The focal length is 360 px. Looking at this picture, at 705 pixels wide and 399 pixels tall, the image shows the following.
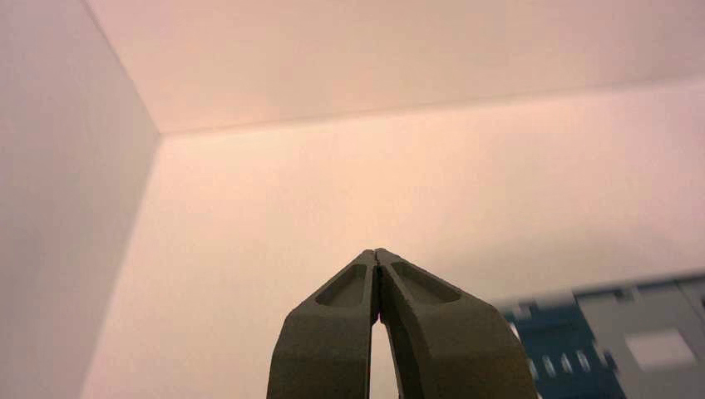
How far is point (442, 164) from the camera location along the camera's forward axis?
0.55 meters

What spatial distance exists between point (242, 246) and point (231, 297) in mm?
71

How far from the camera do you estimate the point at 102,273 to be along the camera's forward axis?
0.44 m

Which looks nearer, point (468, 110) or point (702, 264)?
point (702, 264)

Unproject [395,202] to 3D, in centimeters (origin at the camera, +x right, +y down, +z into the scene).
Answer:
(6.2, 0.0, 51.5)

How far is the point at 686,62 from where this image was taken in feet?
2.00

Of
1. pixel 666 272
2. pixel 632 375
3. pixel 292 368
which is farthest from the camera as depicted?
pixel 666 272

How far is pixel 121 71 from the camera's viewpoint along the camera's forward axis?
49.6cm

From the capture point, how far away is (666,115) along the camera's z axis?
0.59 meters

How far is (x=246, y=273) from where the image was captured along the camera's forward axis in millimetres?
460

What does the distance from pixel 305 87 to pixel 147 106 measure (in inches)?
9.70

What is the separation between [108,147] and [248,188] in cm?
18.6

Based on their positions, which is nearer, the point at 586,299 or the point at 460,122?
the point at 586,299

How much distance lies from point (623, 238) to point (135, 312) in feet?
2.04

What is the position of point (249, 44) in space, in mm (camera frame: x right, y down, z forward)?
(-140, -218, 495)

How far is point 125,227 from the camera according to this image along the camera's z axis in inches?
19.41

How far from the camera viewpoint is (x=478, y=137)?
1.912 feet

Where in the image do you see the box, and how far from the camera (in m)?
(599,341), 0.311 m
